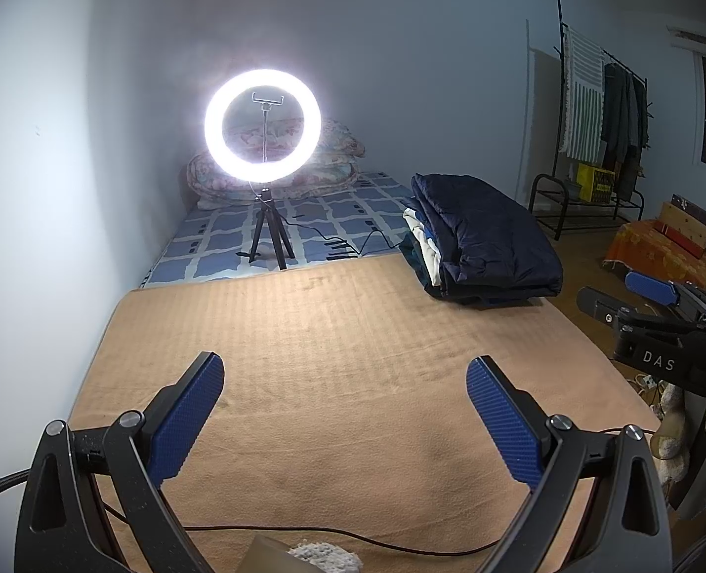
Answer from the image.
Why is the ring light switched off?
It isn't off; it's glowing brightly.
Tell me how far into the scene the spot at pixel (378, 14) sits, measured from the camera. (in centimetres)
About 112.8 centimetres from the camera.
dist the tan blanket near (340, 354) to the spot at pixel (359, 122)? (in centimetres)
approx 140.6 centimetres
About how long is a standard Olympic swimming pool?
An Olympic swimming pool is 50 metres long.
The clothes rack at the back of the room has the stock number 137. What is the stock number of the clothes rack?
The clothes rack's stock number is 137.
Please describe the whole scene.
A bedroom is seen from above a bed or similar surface spread with a plain tan cover, with black and blue gripper jaws in the foreground. Folded dark clothing lies on the right, and behind it are a lit ring light and folded bedding on a patterned sheet. Clothes hang from a metal rack in the far right corner.
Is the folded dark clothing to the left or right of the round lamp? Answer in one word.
Right
